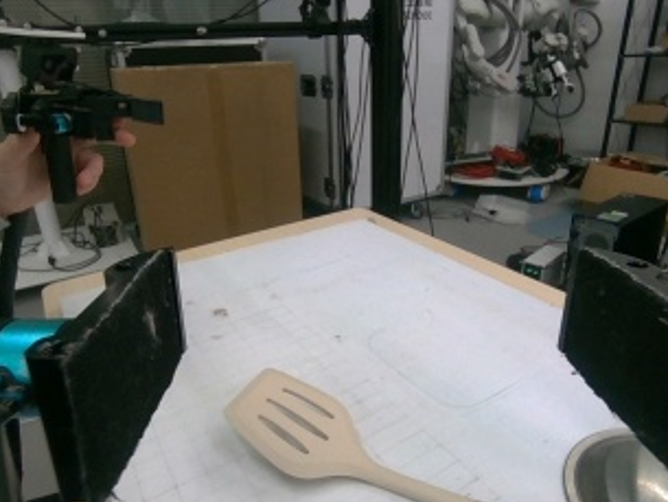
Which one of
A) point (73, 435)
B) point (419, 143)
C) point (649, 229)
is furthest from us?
point (419, 143)

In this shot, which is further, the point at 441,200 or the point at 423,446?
the point at 441,200

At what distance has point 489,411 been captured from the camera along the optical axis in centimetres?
41.4

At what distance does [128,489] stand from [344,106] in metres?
1.424

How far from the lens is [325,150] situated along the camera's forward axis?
237.9cm

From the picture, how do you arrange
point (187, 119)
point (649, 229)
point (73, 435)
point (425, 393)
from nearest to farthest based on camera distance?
point (73, 435) < point (425, 393) < point (649, 229) < point (187, 119)

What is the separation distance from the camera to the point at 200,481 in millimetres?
354

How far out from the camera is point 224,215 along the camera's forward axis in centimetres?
213.4

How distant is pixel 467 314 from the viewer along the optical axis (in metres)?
0.561

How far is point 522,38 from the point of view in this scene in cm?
290.2

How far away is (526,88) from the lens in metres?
2.887

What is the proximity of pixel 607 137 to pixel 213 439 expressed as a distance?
131.42 inches

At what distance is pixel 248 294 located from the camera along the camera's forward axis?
0.626 meters

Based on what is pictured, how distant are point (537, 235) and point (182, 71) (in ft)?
6.042

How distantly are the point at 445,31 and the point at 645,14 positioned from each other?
4.746 feet

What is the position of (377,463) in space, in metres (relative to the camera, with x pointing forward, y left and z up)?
(0.364, -0.033, -0.163)

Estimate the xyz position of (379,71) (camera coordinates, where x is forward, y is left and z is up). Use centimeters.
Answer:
(153.7, -14.7, 57.8)

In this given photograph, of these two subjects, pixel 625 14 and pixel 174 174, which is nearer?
pixel 174 174

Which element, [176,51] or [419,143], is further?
[419,143]

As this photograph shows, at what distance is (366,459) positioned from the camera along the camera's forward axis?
14.35 inches

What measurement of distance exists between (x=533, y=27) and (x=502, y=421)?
3.181 m

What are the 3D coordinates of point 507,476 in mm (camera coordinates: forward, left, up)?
(351, -127, -166)

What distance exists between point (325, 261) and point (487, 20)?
2730mm
